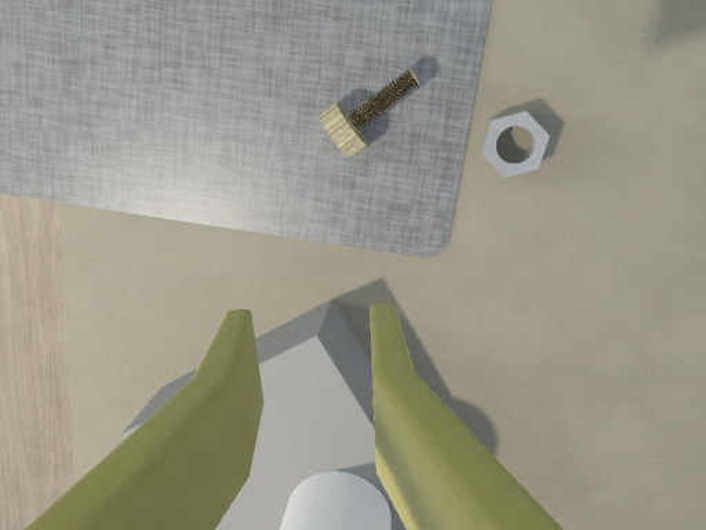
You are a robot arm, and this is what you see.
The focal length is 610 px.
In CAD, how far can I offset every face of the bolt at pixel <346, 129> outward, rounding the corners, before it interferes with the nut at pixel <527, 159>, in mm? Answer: ~34 mm
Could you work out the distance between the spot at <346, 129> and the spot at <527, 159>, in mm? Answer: ~80 mm
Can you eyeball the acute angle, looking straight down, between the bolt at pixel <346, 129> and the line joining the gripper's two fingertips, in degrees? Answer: ~34°
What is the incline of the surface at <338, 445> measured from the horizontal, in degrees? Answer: ~0°
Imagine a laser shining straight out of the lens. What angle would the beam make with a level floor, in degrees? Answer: ~72°
